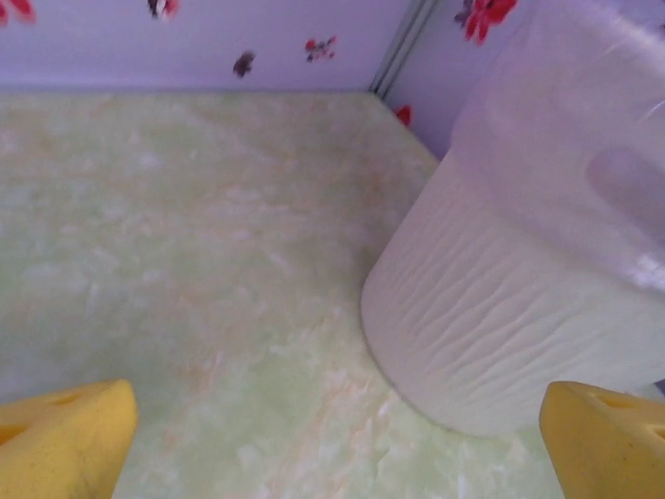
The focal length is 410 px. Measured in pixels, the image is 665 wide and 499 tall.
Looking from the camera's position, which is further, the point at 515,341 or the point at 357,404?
the point at 357,404

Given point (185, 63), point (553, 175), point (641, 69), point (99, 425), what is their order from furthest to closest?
point (185, 63)
point (553, 175)
point (641, 69)
point (99, 425)

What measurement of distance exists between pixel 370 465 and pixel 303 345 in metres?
0.111

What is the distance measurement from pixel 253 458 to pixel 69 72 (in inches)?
18.31

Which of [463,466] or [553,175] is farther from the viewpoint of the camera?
[463,466]

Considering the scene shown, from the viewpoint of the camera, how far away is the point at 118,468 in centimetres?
8.9

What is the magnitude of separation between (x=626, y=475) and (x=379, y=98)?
2.701ft

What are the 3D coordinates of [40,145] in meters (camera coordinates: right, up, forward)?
(-0.282, 0.100, 0.389)

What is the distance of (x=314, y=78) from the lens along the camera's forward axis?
70.4 cm

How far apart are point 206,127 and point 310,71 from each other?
0.862 feet

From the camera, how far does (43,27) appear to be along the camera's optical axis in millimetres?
422

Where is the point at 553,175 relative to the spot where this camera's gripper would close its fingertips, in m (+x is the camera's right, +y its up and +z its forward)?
(0.115, 0.069, 0.117)

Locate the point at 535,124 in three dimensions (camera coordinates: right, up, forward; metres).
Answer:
(0.107, 0.066, 0.214)

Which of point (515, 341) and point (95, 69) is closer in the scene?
point (515, 341)

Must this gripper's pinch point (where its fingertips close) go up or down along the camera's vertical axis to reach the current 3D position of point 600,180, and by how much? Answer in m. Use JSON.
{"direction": "up", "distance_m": 0.064}

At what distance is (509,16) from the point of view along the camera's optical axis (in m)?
0.628

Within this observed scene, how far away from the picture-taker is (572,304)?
23.9 centimetres

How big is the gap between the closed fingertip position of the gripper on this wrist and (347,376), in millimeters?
284

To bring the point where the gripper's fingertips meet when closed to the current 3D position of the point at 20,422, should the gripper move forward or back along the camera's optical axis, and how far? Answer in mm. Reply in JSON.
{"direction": "back", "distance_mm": 25}

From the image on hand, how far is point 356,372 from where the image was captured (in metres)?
0.372

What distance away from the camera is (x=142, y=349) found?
0.309 m

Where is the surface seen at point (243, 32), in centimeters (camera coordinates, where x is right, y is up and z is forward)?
(-12.3, 29.9, 56.1)

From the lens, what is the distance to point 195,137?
0.487 meters

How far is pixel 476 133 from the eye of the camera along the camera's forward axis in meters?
0.246

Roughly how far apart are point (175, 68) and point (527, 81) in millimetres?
474

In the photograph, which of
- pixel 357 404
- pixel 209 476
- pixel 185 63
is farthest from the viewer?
pixel 185 63

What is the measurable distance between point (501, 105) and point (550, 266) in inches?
3.79
